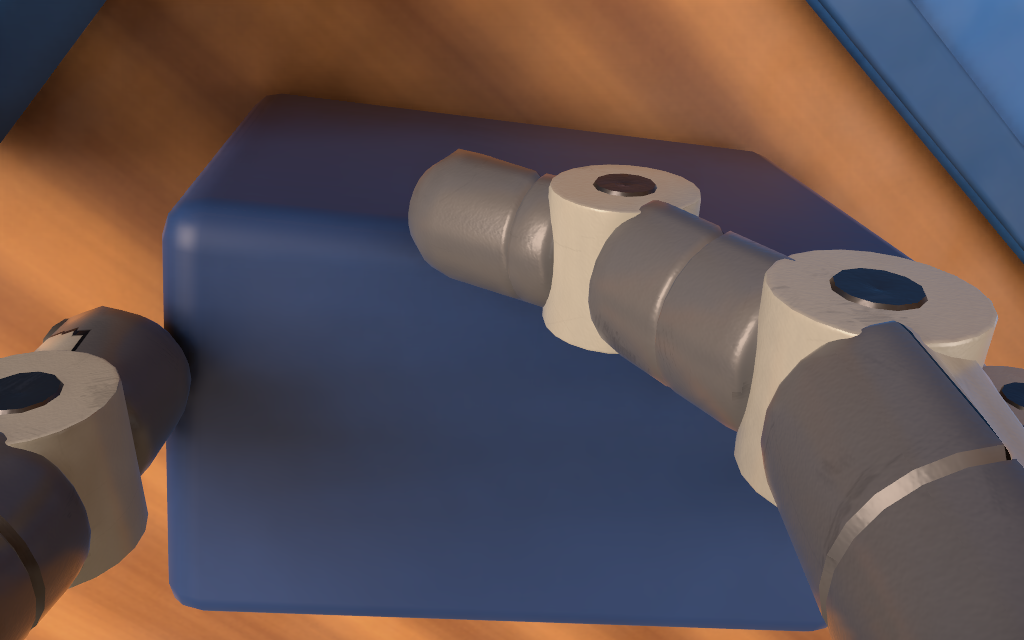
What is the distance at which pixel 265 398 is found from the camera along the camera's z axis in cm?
16.0

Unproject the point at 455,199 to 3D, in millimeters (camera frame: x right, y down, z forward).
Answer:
(-8, -18, 131)

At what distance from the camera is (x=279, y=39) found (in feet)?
0.781

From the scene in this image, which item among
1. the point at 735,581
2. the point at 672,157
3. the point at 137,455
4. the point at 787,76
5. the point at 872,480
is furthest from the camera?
the point at 787,76

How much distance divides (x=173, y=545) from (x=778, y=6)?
0.208 meters

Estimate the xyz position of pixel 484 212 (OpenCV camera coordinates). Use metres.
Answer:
(-0.004, -0.016, 0.128)

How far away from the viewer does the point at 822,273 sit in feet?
0.315

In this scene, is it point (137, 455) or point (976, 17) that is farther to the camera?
point (976, 17)

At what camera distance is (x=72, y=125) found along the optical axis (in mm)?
242

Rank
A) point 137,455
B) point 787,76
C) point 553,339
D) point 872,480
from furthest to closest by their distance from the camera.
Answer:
point 787,76 → point 553,339 → point 137,455 → point 872,480

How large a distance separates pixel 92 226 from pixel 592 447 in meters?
0.168

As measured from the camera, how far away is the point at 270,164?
0.570ft

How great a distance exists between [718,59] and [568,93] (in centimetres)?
4.4

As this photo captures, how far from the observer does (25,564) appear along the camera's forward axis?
0.108 metres

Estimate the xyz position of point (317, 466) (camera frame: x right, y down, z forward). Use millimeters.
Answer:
(-37, 28, 167)

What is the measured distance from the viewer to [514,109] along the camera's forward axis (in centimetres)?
25.2

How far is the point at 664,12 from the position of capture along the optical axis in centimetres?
24.5

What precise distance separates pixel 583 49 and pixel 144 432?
165 mm

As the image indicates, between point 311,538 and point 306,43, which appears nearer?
point 311,538

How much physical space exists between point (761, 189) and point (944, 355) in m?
0.138

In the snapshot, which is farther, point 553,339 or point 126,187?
point 126,187

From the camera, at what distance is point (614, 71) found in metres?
0.251
